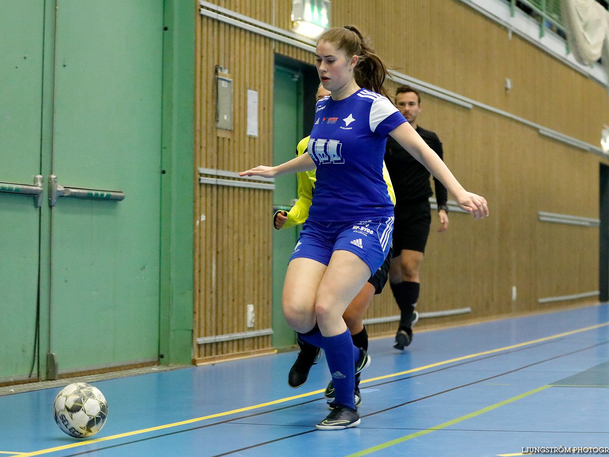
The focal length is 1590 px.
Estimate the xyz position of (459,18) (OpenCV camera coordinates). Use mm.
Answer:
(2055, -2794, 21155)

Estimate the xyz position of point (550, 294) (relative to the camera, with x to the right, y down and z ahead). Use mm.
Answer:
(4335, 1165, 28109)

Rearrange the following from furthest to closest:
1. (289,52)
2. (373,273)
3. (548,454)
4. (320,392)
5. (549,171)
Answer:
(549,171) → (289,52) → (320,392) → (373,273) → (548,454)

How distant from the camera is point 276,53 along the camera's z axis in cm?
1407

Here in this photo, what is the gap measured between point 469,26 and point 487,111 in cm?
152

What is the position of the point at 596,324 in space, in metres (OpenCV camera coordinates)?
(3.70, 1.22, 20.18)

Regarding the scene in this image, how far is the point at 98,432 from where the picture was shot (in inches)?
276

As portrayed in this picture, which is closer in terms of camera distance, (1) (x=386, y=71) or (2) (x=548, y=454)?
(2) (x=548, y=454)

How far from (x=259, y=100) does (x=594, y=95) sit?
67.2ft

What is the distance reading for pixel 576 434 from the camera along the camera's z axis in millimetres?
6672

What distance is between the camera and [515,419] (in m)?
7.52

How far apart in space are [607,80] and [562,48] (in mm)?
1412

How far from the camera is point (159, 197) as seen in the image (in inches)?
484

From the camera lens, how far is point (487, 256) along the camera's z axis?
75.1 ft

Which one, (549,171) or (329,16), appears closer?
(329,16)

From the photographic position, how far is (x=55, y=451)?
6263 mm

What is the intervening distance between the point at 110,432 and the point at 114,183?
461 cm

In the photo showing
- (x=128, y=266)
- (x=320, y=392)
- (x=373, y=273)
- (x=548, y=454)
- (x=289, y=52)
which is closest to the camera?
(x=548, y=454)

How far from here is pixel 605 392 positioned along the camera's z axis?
904cm

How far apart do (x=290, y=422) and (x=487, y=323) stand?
13.9m

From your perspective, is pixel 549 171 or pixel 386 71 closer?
pixel 386 71

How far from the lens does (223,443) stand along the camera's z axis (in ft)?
21.5

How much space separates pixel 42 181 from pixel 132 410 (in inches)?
97.6
